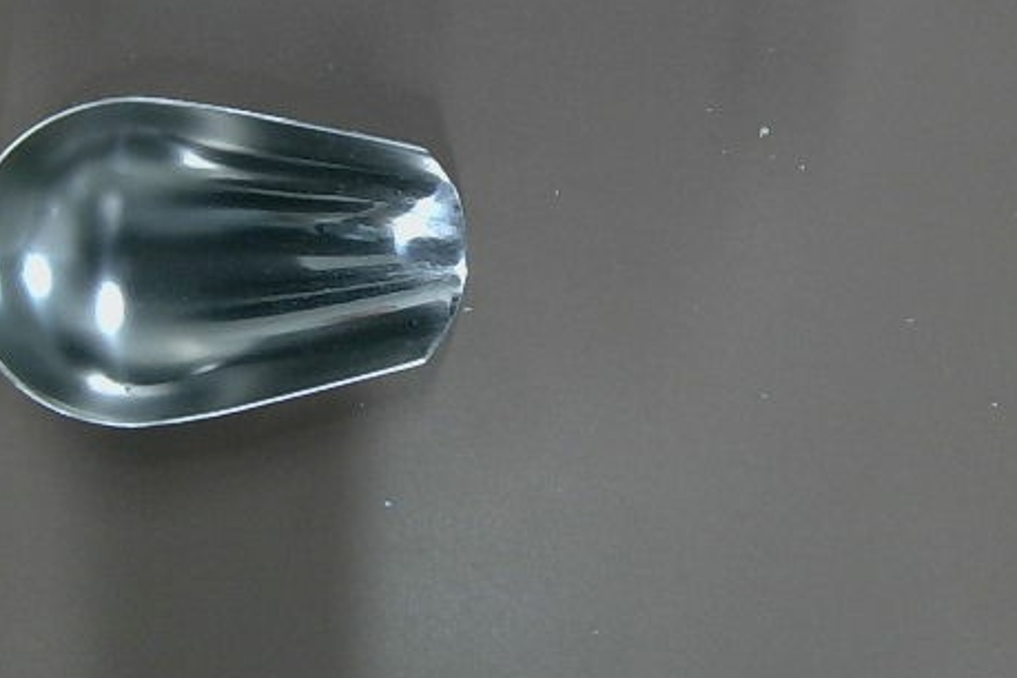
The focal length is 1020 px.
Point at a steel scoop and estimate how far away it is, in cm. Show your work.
Pixel: (165, 260)
Opposite edges: (124, 98), (124, 424)
Span in the image = 424 − 98 = 326 px
True span ≈ 10.0 cm
Distance = focal length × true span / span in the image = 1020 × 10.0 / 326 = 31.3 cm
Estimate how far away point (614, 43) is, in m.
0.337
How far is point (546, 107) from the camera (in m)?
0.339
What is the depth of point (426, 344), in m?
0.339
